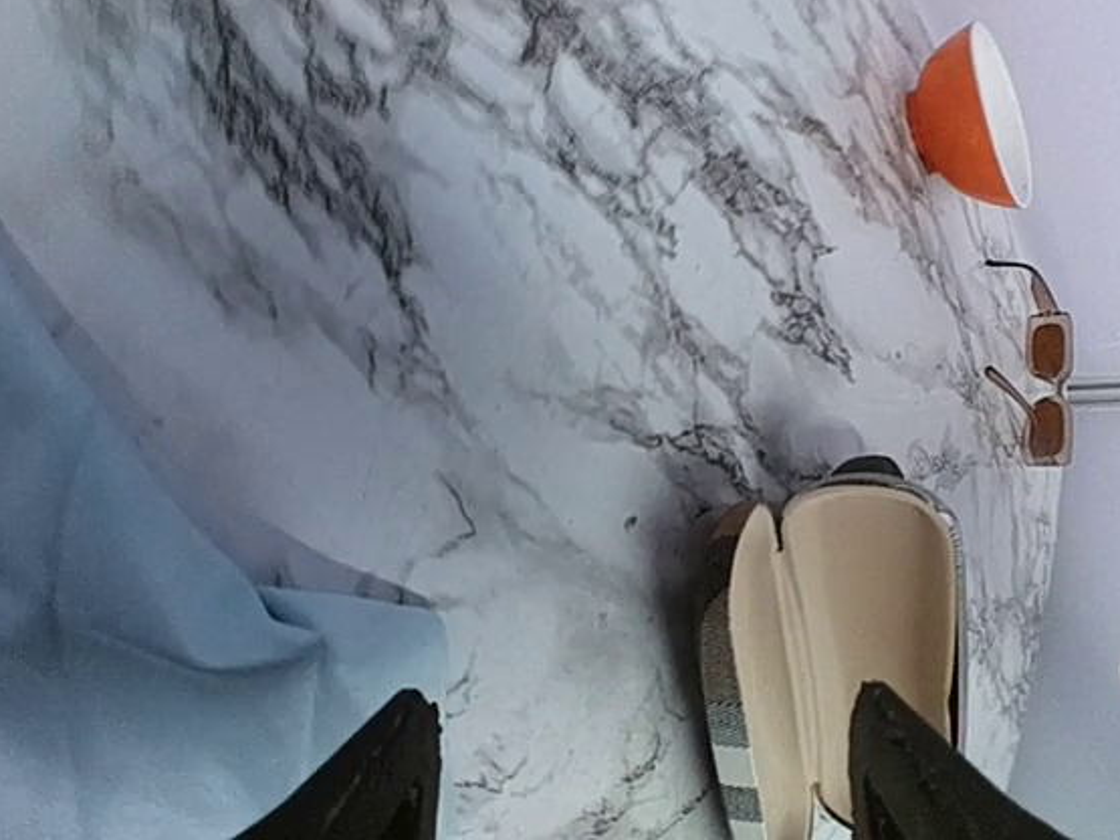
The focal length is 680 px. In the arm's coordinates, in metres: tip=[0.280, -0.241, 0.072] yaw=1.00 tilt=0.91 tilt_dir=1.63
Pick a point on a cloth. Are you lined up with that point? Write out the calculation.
Cloth: pixel (164, 697)
Where the gripper would land if it went straight down: (435, 629)
Gap right in the picture ≈ -0.060 m
Gap up in the picture ≈ -0.001 m
Picture right, in the arm's axes = (cos(yaw), sin(yaw)) = (cos(1.00), sin(1.00)) = (0.540, 0.841)
Picture up, in the arm's axes = (-sin(yaw), cos(yaw)) = (-0.841, 0.540)
Move = gap right × picture right + gap up × picture up = -0.060 × (0.540, 0.841) + (-0.001) × (-0.841, 0.540) = (-0.032, -0.051) m
Target = tip + move = (0.280, -0.241) + (-0.032, -0.051) = (0.248, -0.292) m
Length of the move = √((-0.032)² + (-0.051)²) = 0.060 m
Lined up (within 0.02 m)? 0.060 ≥ 0.02, so no
